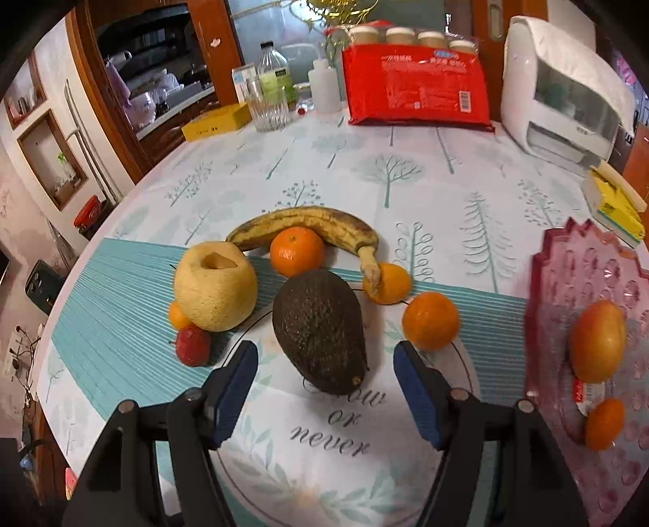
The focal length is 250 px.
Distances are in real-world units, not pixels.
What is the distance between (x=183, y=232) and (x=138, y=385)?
197 mm

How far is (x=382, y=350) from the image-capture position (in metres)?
0.170

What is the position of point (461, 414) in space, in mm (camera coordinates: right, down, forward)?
(44, 44, 63)

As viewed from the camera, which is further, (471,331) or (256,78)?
(256,78)

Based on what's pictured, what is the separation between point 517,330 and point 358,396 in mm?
141

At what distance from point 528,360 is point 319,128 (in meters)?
0.464

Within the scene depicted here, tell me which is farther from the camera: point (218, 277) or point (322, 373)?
point (218, 277)

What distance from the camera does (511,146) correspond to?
12.54 inches

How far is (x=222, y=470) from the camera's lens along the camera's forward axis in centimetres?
12.9

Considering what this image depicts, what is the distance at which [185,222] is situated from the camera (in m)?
0.293

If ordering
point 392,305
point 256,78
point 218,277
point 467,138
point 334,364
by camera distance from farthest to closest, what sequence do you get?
point 256,78
point 467,138
point 392,305
point 218,277
point 334,364

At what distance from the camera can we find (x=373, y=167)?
30.0 centimetres

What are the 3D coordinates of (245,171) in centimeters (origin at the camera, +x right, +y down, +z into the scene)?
(-12.2, -16.5, 34.2)

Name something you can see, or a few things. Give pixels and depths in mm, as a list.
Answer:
- small orange (387, 284): 170 mm
- avocado (320, 330): 133 mm

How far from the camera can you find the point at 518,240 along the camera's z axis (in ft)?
0.671

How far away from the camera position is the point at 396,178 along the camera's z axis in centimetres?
27.9

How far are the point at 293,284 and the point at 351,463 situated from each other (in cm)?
12.4

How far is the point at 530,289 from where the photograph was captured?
10.7cm
